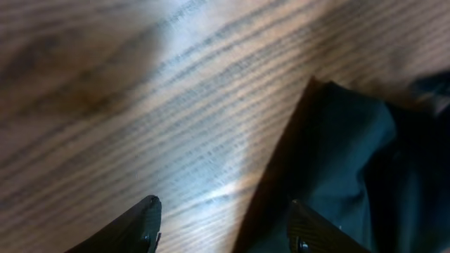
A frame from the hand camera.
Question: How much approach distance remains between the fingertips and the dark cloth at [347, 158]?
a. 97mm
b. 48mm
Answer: b. 48mm

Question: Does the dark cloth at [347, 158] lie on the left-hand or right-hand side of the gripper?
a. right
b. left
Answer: a. right

